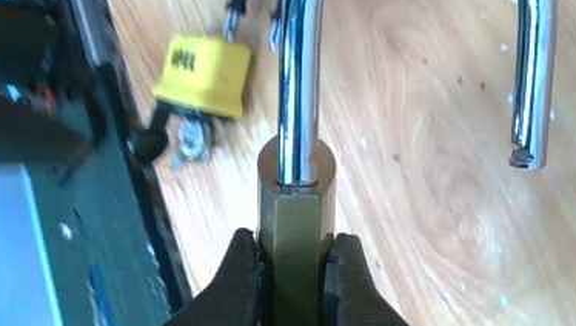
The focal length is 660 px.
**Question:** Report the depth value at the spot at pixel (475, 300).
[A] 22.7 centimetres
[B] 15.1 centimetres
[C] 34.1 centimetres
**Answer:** A

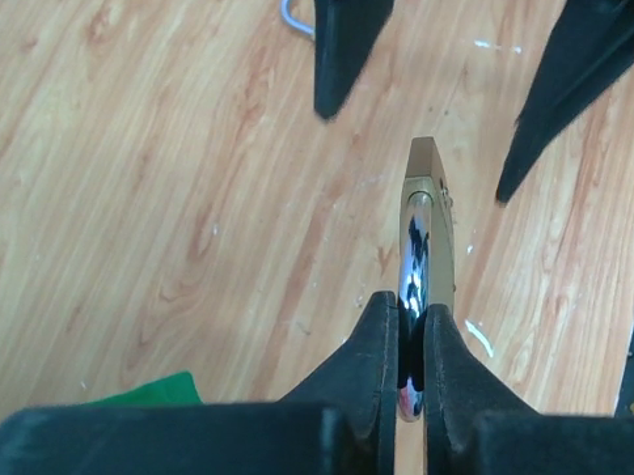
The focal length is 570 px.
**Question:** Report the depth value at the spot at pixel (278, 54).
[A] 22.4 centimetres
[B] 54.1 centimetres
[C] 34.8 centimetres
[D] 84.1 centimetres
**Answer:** B

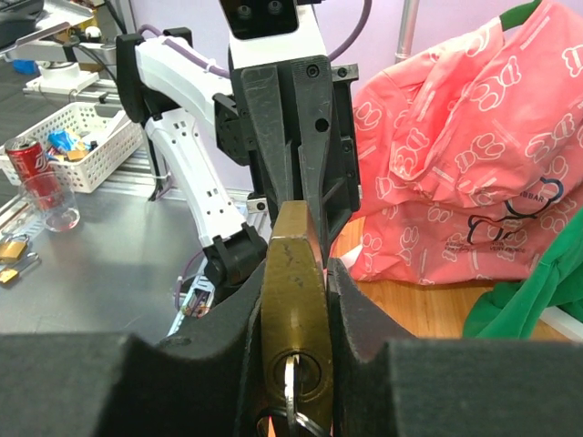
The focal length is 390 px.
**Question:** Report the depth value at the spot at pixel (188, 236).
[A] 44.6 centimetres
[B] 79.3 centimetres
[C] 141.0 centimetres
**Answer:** B

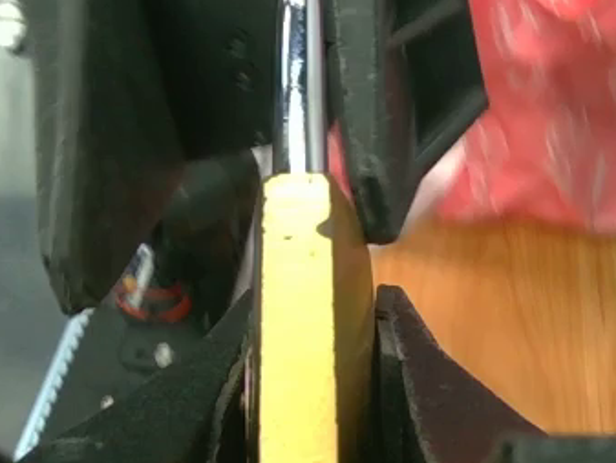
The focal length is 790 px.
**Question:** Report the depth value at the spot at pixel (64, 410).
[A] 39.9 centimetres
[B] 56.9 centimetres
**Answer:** B

